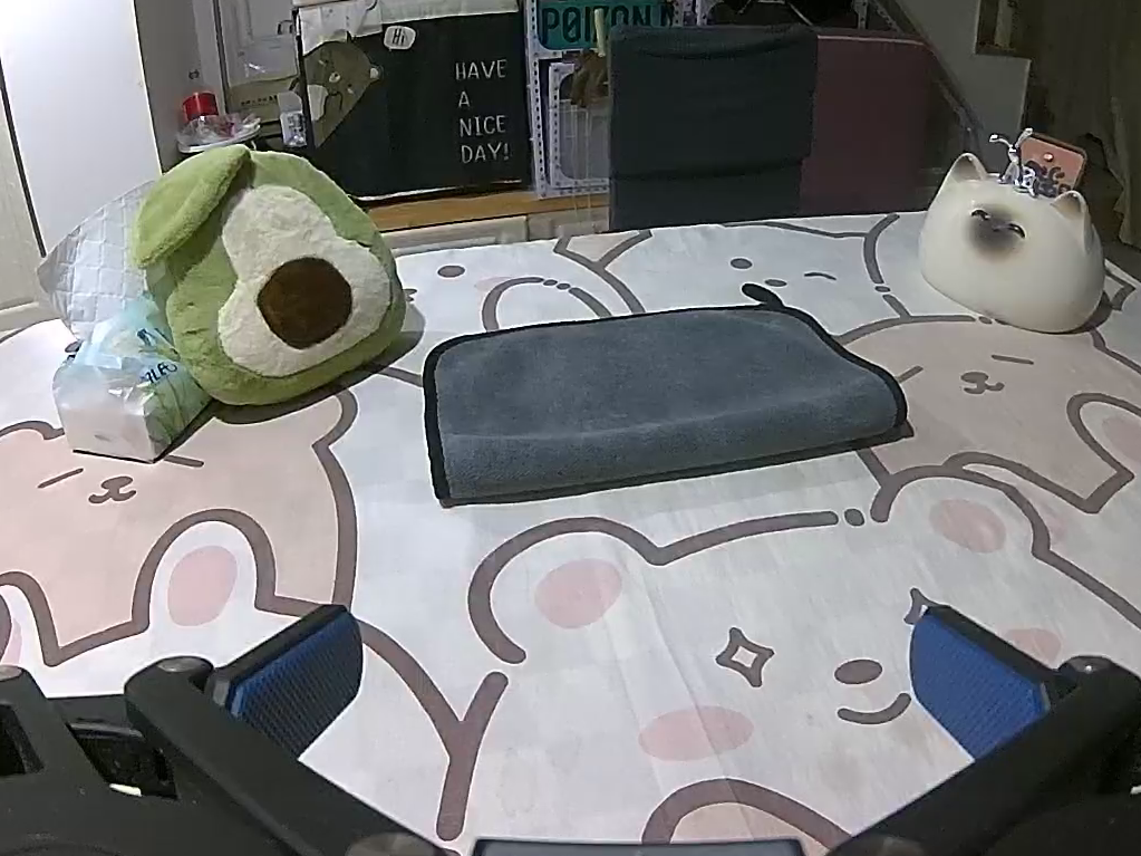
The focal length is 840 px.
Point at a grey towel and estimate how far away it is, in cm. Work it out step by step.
Location: (635, 397)
Edge pixels: (428, 429), (858, 358)
Apparent size = sqrt((858 - 428)^2 + (429 - 358)^2) = 436 px
True size: about 29.8 cm
Distance from the camera = focal length * true size / apparent size = 840 * 29.8 / 436 = 57.4 cm
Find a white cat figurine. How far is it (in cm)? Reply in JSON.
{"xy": [1018, 257], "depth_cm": 62.6}
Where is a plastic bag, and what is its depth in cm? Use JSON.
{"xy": [126, 397], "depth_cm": 47.5}
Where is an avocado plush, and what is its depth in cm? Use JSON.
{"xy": [276, 287], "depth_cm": 52.3}
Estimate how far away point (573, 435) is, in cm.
48.5
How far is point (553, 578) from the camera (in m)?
0.428
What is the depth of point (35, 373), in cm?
59.4
